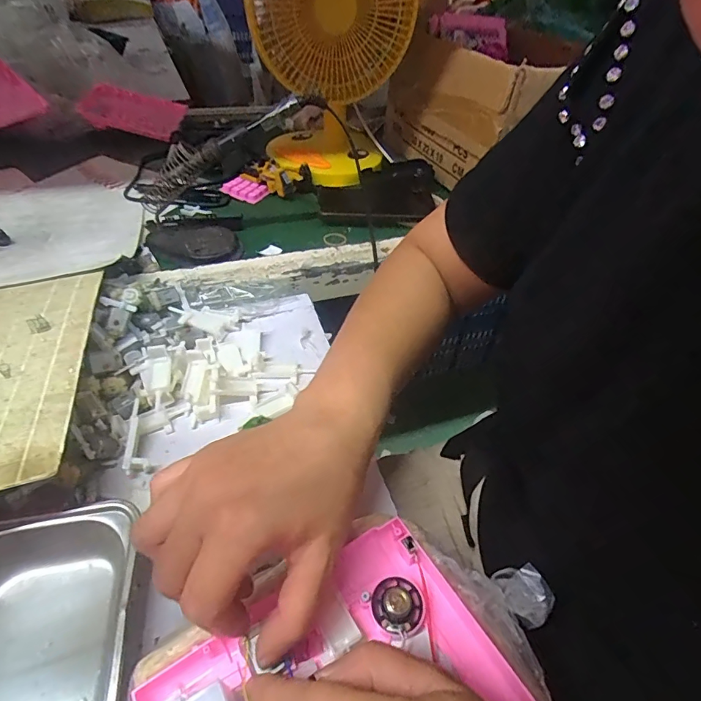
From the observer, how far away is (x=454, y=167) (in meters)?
0.652

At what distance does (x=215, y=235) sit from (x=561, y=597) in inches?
20.11

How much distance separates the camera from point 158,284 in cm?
46.8

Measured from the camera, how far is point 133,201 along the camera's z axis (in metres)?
0.602

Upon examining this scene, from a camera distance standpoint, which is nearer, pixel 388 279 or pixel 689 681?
pixel 689 681

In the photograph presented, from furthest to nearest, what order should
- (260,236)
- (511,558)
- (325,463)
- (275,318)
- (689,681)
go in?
(260,236) → (275,318) → (511,558) → (689,681) → (325,463)

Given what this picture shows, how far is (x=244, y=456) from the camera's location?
0.216 m

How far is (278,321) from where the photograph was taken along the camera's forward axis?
0.458 m

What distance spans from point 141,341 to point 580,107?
383mm

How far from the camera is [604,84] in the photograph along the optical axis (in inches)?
8.68

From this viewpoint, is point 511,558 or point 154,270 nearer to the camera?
point 511,558

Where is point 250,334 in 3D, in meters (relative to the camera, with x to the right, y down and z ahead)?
(-0.101, -0.016, 0.439)

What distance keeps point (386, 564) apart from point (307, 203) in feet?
1.732

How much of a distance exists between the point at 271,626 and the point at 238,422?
0.185 m

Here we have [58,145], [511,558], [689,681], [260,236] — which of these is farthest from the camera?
[58,145]

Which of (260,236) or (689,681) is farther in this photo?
(260,236)

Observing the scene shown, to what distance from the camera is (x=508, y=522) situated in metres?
0.345

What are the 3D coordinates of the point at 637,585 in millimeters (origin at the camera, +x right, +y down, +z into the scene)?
(191, 157, 288)

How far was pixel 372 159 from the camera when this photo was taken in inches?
28.44

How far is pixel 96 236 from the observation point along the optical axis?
522mm

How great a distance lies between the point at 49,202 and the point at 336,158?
416 millimetres

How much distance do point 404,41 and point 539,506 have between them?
23.92 inches

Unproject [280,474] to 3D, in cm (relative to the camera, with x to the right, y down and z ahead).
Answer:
(-3.3, 5.9, 20.5)
